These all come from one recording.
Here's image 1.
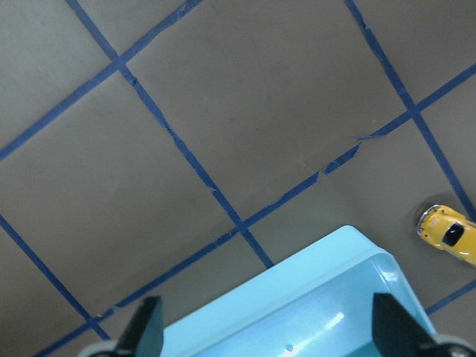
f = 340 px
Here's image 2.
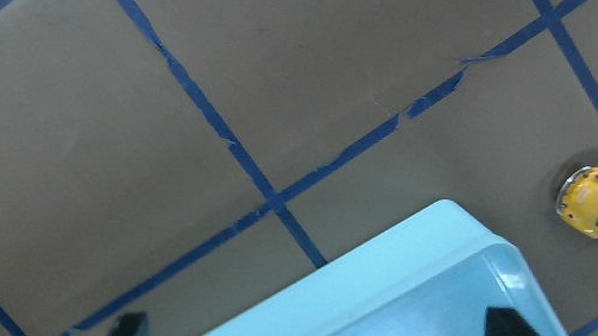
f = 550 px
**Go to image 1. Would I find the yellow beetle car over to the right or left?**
Right

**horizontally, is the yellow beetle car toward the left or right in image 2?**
Right

